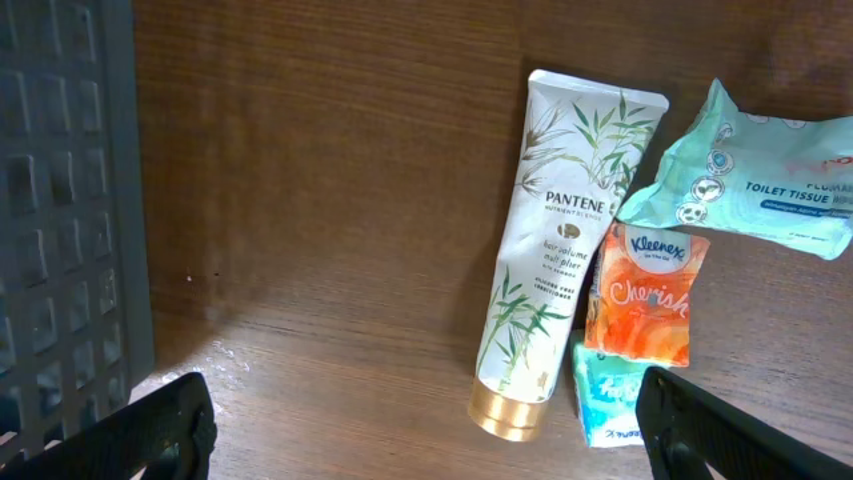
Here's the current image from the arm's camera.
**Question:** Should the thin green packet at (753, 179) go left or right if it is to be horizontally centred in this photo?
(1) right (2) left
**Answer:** 2

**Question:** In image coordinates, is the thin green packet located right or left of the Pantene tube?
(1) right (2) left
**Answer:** 1

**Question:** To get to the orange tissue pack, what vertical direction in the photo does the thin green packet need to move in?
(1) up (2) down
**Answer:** 2

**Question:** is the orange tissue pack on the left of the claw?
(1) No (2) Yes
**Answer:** 1

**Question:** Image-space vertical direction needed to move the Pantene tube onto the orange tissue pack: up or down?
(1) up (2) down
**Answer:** 2

